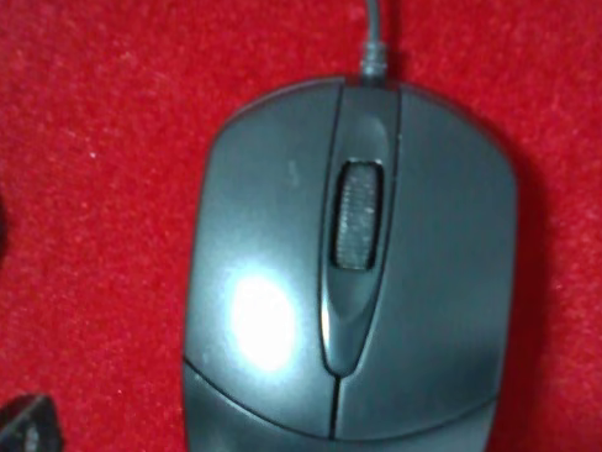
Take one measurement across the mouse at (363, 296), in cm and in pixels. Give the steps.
Physical size ~ 5.6 cm
Edges: (189, 285), (510, 307)
Apparent size = sqrt((510 - 189)**2 + (307 - 285)**2) = 322 px
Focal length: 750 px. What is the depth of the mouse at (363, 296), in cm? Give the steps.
Distance = focal length * physical size / apparent size = 750 * 5.6 / 322 = 13.0 cm
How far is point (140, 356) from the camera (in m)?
0.165
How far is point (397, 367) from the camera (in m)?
0.127
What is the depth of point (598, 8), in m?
0.147
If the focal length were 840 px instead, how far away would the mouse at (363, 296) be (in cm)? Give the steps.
Distance = focal length * physical size / apparent size = 840 * 5.6 / 322 = 14.6 cm
